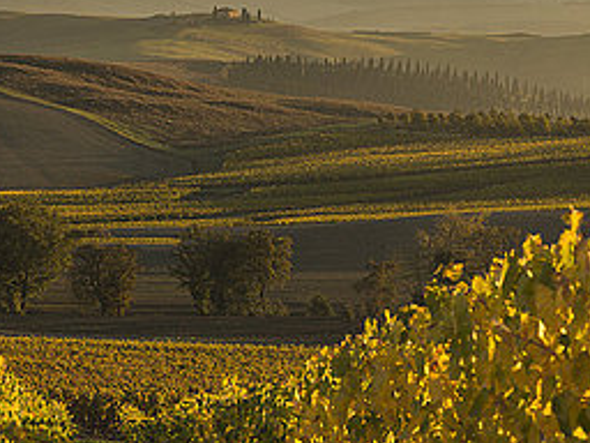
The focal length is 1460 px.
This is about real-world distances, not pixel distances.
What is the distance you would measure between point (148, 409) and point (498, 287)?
3997 centimetres

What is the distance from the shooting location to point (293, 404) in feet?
59.2

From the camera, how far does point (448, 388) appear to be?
471 inches

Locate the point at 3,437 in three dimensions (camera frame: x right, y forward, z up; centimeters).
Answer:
(-419, 2144, -310)

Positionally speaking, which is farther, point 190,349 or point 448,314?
point 190,349

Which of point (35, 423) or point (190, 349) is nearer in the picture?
point (35, 423)

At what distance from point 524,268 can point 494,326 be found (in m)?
0.66

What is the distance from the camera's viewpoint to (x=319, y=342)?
253 ft

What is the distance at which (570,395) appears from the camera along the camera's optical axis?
330 inches

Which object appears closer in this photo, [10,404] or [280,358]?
[10,404]

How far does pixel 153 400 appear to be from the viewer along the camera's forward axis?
51441 millimetres

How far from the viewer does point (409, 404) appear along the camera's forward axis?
12.8 metres

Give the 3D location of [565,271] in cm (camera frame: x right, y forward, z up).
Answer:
(183, 977, -34)

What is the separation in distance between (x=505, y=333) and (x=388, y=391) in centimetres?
345

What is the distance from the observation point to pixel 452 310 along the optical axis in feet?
34.8

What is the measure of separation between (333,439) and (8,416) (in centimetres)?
877

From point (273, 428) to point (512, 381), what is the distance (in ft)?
29.4

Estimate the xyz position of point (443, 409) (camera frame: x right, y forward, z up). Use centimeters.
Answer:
(124, 1212, -156)

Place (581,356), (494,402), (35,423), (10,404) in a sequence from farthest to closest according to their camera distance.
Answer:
(35,423)
(10,404)
(494,402)
(581,356)

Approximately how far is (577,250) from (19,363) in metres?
56.3

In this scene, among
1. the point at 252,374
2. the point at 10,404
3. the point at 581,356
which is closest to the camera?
the point at 581,356

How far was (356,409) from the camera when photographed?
14.3 meters

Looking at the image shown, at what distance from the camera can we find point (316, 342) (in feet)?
254
